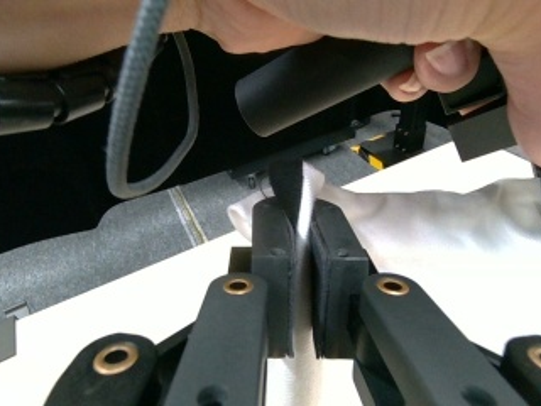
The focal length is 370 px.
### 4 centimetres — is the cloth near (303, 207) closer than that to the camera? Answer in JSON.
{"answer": false}

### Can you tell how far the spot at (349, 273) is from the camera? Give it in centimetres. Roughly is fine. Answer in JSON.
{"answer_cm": 8}

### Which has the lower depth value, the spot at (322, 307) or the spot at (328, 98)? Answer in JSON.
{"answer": "spot at (322, 307)"}

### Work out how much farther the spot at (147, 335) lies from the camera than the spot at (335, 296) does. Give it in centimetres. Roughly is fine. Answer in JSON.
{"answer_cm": 22}

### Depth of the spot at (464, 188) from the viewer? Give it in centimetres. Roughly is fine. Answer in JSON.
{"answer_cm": 41}

